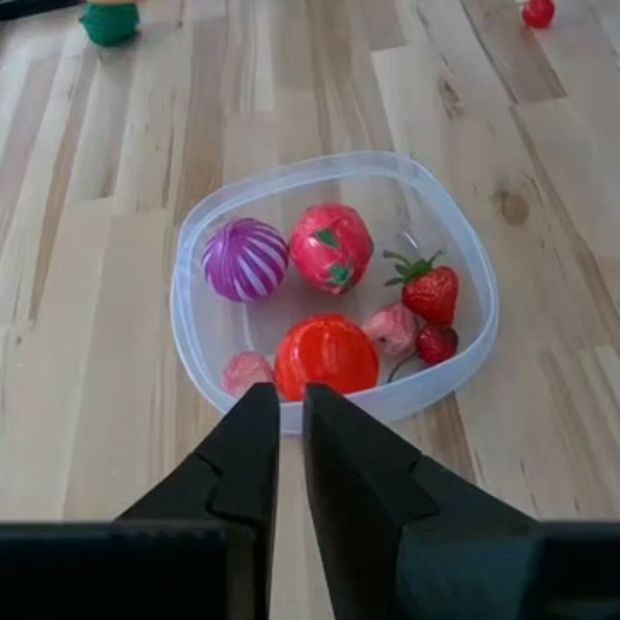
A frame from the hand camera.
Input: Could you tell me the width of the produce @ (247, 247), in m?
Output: 0.050 m.
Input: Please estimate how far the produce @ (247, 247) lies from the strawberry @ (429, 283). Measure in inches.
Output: 4.2 in.
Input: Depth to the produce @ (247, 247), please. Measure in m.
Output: 0.318 m.
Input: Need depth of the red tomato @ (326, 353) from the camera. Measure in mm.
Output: 288 mm.
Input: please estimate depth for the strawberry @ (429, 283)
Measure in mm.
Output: 317 mm.
